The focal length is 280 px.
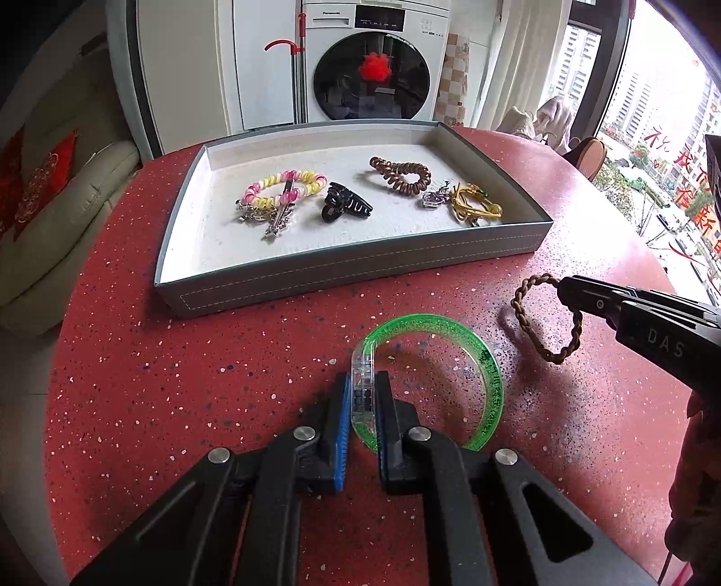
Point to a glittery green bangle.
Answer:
(489, 374)

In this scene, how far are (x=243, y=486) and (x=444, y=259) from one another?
0.171 metres

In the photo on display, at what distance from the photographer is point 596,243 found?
0.239 metres

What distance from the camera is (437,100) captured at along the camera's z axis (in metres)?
1.021

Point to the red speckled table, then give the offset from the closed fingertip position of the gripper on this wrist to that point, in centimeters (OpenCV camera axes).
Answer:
(180, 383), offset (-10.6, 0.9, 0.2)

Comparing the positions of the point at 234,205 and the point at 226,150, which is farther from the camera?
the point at 226,150

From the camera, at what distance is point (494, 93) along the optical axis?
0.846 m

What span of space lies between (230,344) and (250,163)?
222 millimetres

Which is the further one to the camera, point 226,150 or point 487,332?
point 226,150

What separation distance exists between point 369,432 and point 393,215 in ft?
0.545

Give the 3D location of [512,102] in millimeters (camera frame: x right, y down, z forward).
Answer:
(624, -865, 803)

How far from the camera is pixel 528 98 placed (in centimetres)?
73.4

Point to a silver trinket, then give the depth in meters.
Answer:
(435,199), 0.225 meters

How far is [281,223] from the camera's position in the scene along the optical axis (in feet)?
0.638

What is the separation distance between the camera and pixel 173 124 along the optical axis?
0.592 meters

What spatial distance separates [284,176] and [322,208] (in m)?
0.062

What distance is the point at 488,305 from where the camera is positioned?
6.90 inches

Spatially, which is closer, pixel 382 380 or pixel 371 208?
pixel 382 380

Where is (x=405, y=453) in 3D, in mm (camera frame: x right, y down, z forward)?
(12, 43, 74)

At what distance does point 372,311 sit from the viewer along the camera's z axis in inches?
6.59

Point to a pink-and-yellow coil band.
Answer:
(280, 187)
